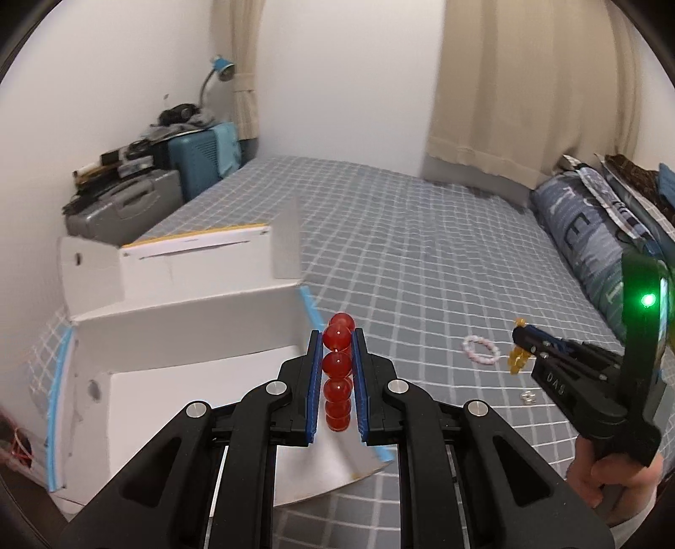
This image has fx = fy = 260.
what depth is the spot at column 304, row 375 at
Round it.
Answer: That's 9 centimeters.
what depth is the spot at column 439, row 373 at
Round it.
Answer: That's 36 centimeters.
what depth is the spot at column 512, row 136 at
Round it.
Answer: That's 77 centimeters.
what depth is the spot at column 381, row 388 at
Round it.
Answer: That's 8 centimeters.
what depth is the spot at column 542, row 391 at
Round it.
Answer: That's 32 centimeters.
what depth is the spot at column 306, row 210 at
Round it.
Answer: That's 83 centimeters.
